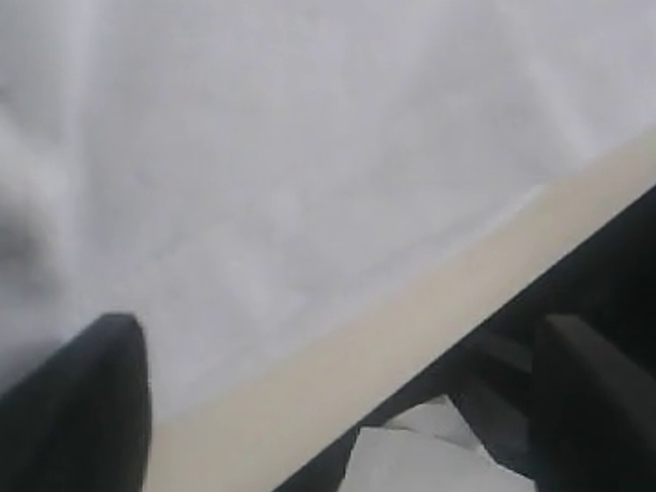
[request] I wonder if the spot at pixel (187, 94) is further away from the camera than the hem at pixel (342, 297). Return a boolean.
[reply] False
